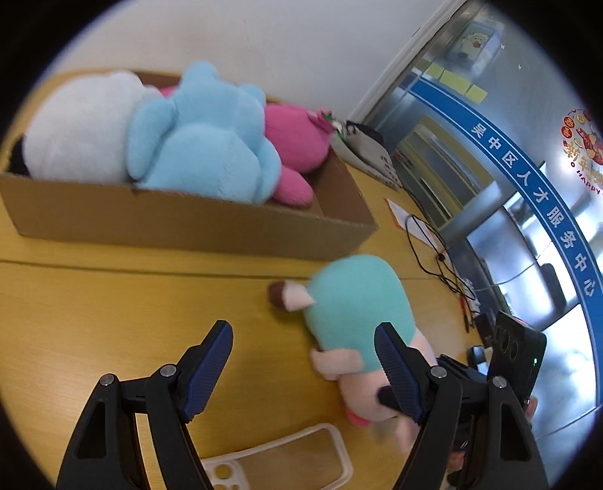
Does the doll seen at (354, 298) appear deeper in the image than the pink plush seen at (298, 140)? No.
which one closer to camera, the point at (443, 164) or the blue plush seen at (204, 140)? The blue plush seen at (204, 140).
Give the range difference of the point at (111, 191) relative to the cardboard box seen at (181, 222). -5.6 centimetres.
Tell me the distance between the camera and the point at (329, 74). 67.6 centimetres.
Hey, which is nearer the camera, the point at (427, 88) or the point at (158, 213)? The point at (158, 213).
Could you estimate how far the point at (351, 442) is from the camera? 18.1 centimetres.
